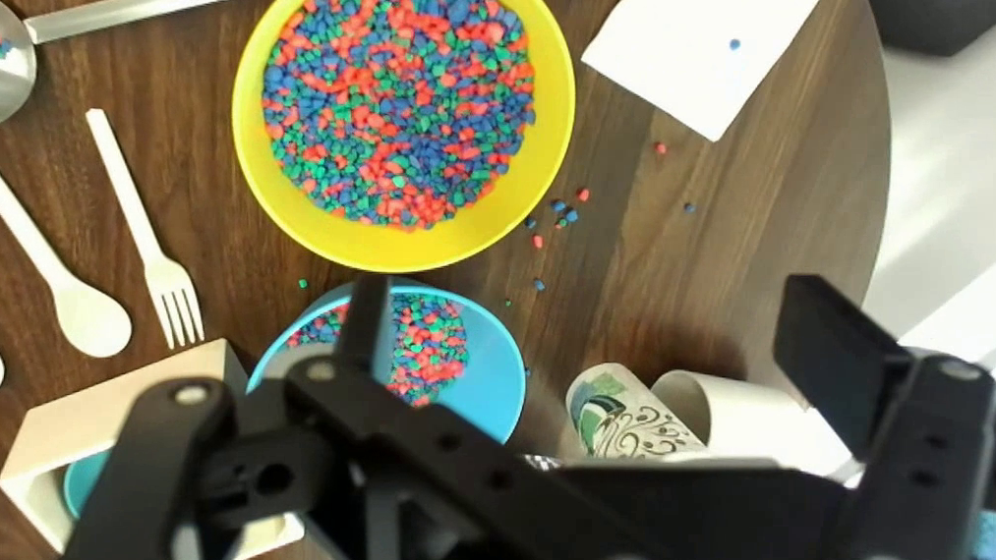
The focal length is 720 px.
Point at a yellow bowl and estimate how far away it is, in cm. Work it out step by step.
Position in the image: (375, 248)
Endpoints: (259, 199), (550, 13)
Apparent size = √((550 − 259)² + (199 − 13)²) = 345 px
Real size ≈ 17.6 cm
Depth = focal length × real size ÷ apparent size = 720 × 17.6 ÷ 345 = 36.7 cm
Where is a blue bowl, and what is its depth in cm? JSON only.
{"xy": [484, 395], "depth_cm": 49.8}
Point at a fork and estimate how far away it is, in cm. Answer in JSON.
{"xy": [169, 282], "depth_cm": 44.0}
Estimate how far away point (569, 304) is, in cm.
52.7
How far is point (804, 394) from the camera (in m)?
0.150
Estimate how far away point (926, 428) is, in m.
0.093
